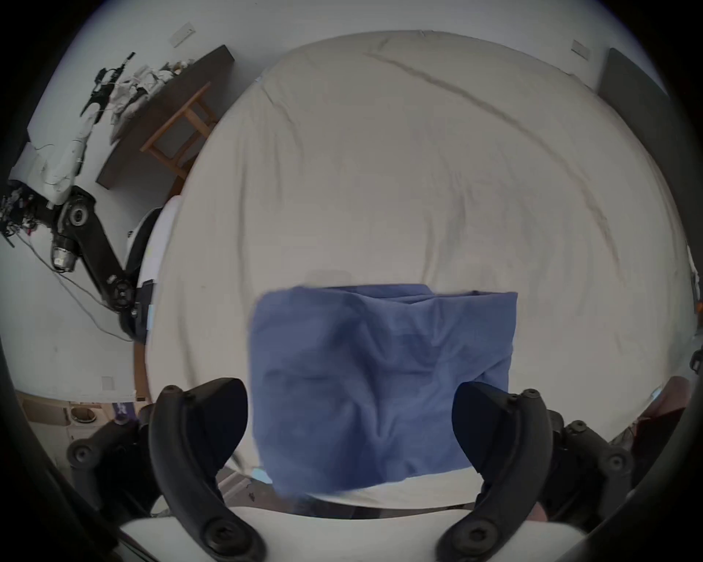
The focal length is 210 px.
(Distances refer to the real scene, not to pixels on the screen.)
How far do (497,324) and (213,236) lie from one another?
37.2cm

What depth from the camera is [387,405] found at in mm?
165

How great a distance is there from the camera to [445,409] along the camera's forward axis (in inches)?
6.10

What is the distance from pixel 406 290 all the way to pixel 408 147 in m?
0.194

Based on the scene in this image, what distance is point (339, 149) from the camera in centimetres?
25.6

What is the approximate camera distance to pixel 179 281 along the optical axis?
0.858 feet

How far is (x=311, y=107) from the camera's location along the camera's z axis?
0.308 meters

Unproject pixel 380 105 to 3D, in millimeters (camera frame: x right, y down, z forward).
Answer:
(49, -305, 272)

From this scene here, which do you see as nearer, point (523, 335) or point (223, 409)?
point (223, 409)

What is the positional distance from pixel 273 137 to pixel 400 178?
0.834 feet

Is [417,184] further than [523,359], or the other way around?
[417,184]

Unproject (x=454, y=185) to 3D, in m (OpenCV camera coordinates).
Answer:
(0.120, -0.113, 0.208)

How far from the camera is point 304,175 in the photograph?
0.834ft

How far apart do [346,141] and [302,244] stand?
17.2cm

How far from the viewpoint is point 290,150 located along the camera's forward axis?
0.909ft

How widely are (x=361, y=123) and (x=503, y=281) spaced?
0.972 ft

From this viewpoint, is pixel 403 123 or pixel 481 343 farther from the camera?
pixel 403 123

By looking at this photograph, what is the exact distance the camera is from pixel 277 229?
240 mm

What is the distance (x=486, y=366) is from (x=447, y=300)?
73 millimetres

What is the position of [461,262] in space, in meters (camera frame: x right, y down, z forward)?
(0.108, -0.019, 0.187)

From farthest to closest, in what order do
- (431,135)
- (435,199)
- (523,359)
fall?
(431,135)
(435,199)
(523,359)

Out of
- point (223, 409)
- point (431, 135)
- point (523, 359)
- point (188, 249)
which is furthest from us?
point (188, 249)

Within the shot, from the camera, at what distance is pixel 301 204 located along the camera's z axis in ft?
0.793
